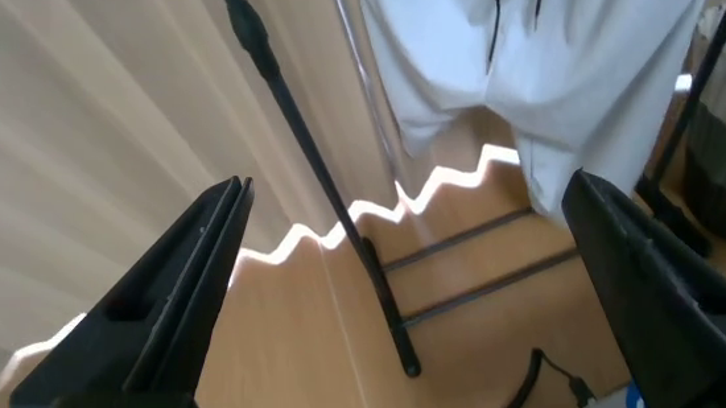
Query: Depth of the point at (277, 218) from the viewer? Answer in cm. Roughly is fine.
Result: It's 112 cm away.
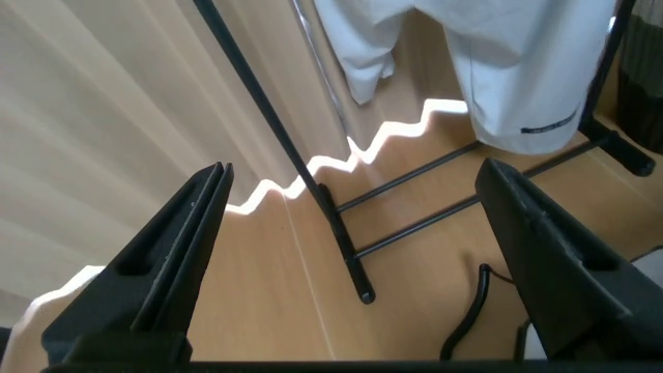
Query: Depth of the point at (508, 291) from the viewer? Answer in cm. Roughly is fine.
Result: It's 75 cm away.
